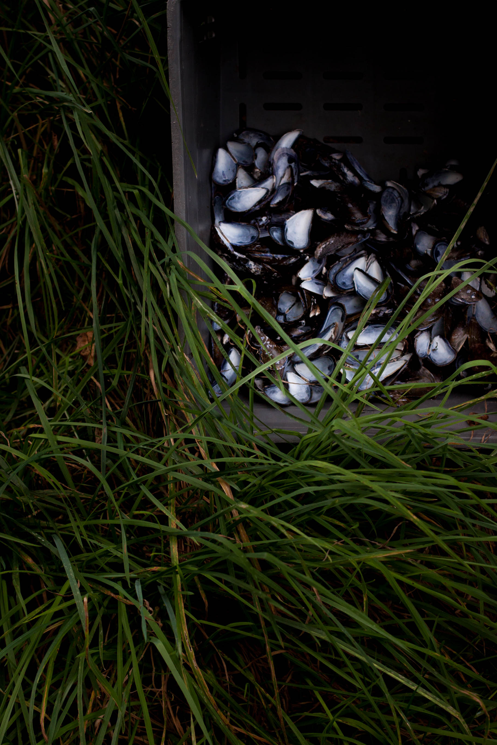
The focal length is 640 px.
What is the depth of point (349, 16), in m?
0.615
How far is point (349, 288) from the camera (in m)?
0.630
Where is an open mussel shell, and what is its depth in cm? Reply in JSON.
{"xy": [325, 332], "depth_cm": 62.4}
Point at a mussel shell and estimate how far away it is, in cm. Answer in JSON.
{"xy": [339, 243], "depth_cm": 63.0}
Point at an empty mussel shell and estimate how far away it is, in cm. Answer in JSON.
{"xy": [384, 372], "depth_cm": 60.9}
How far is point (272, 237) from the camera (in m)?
0.632
